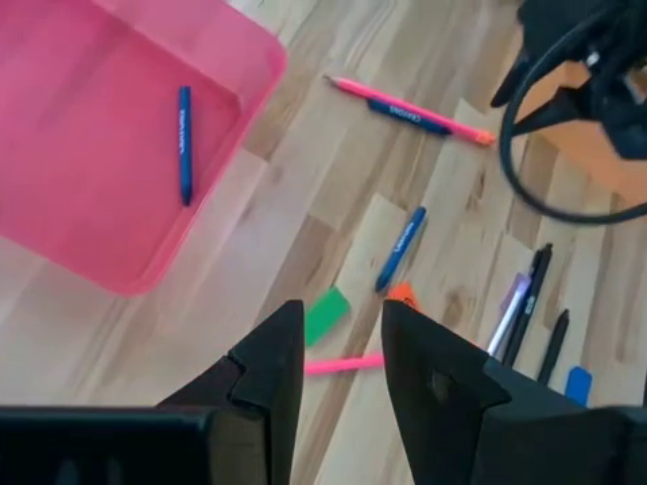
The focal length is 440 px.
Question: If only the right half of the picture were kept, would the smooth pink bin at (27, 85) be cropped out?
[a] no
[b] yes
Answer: [b] yes

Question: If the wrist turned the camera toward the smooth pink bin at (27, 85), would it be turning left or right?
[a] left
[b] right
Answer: [a] left

